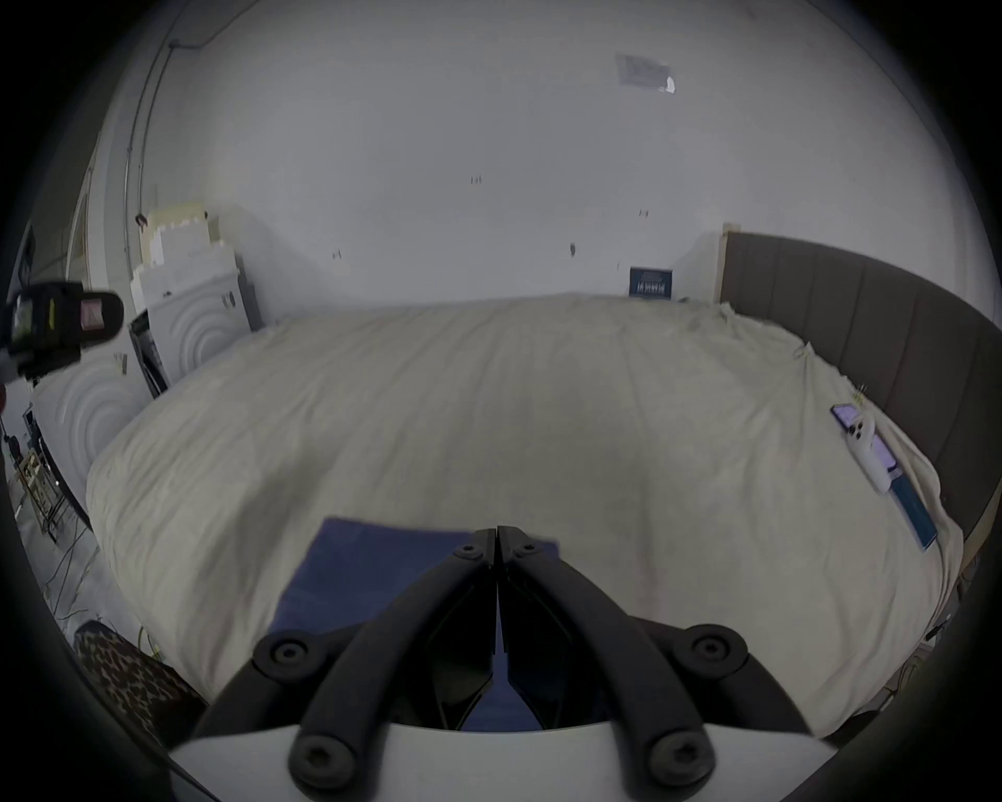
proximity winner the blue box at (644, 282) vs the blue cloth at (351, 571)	the blue cloth
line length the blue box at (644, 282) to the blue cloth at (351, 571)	48 in
